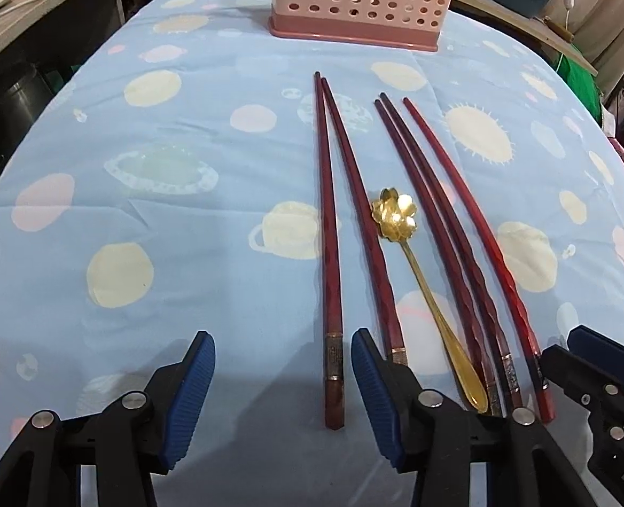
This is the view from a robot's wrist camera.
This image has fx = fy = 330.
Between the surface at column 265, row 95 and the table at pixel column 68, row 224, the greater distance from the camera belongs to the surface at column 265, row 95.
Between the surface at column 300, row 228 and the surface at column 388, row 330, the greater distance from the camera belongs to the surface at column 300, row 228.
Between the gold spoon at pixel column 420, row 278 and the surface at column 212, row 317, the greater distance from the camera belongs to the gold spoon at pixel column 420, row 278.
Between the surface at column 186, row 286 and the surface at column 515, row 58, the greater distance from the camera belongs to the surface at column 515, row 58.
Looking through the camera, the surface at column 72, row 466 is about 2.1 inches away.
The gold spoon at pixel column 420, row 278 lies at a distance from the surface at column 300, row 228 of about 2.6 inches.
